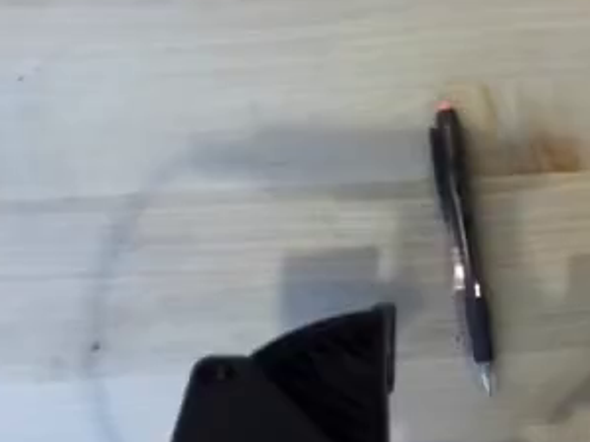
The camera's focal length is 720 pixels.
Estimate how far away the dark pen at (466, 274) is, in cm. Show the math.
Physical span ≈ 14.4 cm
Opposite edges: (441, 105), (484, 388)
Span in the image = sqrt((484 - 441)^2 + (388 - 105)^2) = 286 px
Depth = focal length * physical span / span in the image = 720 * 14.4 / 286 = 36.3 cm
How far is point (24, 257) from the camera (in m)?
0.35
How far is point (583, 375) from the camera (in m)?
0.37
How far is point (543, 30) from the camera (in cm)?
35.7
